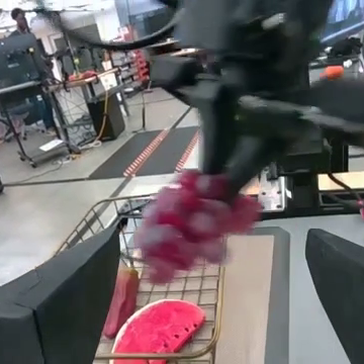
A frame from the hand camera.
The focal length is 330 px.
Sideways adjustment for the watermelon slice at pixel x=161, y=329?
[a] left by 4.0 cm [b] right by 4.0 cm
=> [a]
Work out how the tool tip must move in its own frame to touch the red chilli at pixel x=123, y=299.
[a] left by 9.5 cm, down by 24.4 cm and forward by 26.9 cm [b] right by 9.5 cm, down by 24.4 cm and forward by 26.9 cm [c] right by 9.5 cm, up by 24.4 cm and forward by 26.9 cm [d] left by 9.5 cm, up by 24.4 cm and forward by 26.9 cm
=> [a]
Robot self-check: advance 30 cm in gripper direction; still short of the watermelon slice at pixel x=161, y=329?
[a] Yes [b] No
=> [b]
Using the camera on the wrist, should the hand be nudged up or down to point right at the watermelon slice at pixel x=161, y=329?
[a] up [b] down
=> [b]
